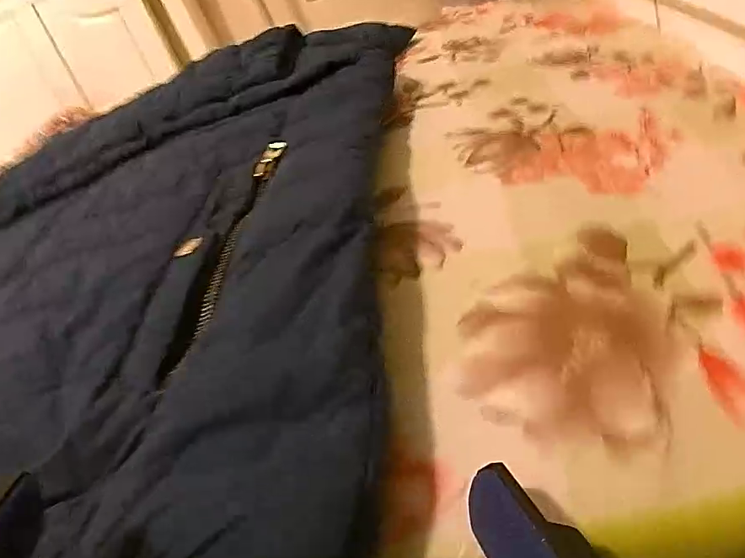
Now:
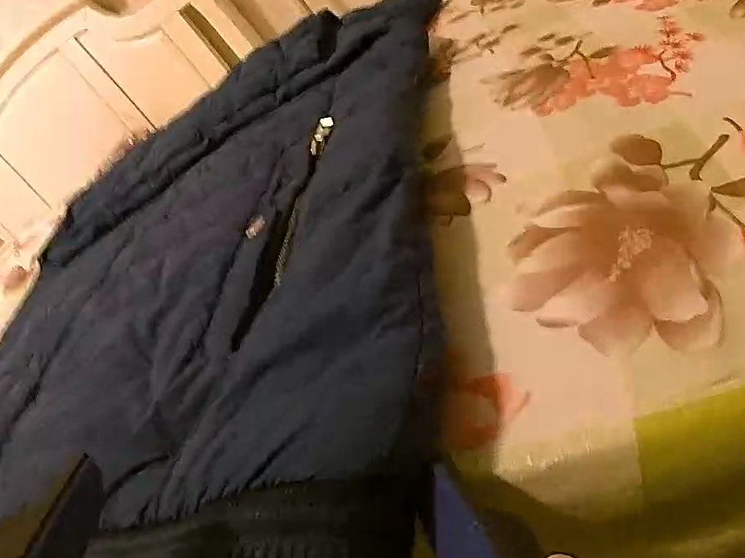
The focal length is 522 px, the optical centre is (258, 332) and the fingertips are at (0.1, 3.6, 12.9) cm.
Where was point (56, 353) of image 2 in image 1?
out of view
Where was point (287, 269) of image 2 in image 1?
[220, 305]
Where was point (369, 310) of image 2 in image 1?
[322, 386]
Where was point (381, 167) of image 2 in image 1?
[338, 216]
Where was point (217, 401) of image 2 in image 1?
[143, 449]
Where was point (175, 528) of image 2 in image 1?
out of view
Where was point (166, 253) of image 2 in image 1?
[89, 256]
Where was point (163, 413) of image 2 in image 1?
[75, 444]
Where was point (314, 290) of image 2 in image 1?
[255, 342]
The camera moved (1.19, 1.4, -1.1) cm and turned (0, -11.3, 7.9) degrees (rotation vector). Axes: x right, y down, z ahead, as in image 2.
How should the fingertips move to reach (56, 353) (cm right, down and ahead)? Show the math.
Same point in image 1: out of view, so can't triangulate
Depth by eye ≈ 34.0 cm
Right of the camera ≈ -13.8 cm
Down from the camera ≈ 1.4 cm
Offset = (right, down, depth) − fingertips = (-13.8, 1.4, 34.0) − (0.1, 3.6, 12.9) = (-13.9, -2.2, 21.1) cm
If I closed now, would that point be between the fingertips? no
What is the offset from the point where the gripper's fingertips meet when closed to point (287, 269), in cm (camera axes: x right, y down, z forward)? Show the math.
Same point in image 1: (220, 305)
Lens distortion: small
Without the rotation = (220, 305) rotated by (0, 11.3, -7.9) degrees = (320, 303)
Disparity in y = 303 − 269 = 34 px
Pixels from centre = 303 − 332 = -29 px
Depth = (focal length × move down − pixels from centre × move ahead) ÷ disparity = (522 × 1.4 − (-29) × (-1.1)) ÷ 34 = (730.8 − 31.9) ÷ 34 = 698.9 ÷ 34 = 20.6 cm
Right of the camera = (x − centre x) × depth ÷ focal length = (287 − 258) × 20.6 ÷ 522 = 1.1 cm
Down from the camera = (y − centre y) × depth ÷ focal length = (269 − 332) × 20.6 ÷ 522 = -2.5 cm
Offset = (right, down, depth) − fingertips = (1.1, -2.5, 20.6) − (0.1, 3.6, 12.9) = (1.0, -6.1, 7.7) cm
If I closed now, would that point be between the fingertips? no
